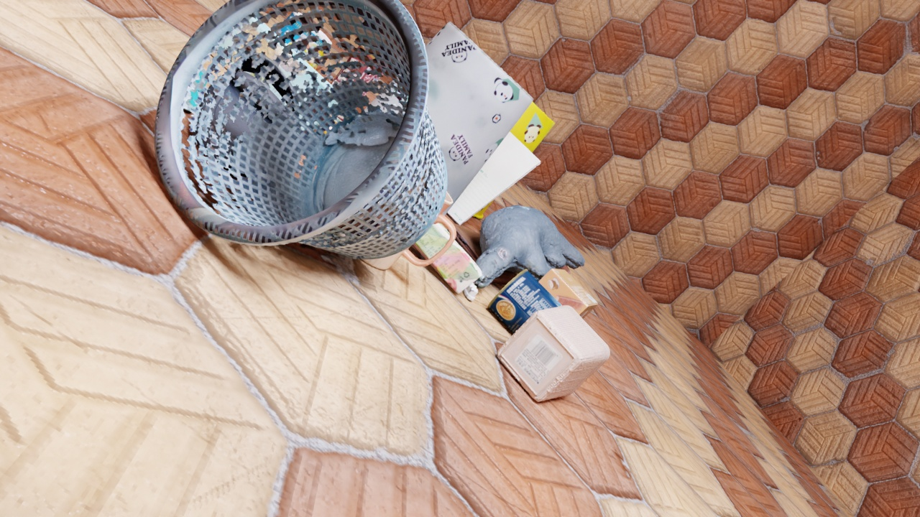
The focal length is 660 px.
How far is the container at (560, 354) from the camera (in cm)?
79.4
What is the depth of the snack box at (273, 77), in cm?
90.0
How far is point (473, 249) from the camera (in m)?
1.06
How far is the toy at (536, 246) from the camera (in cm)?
105.2
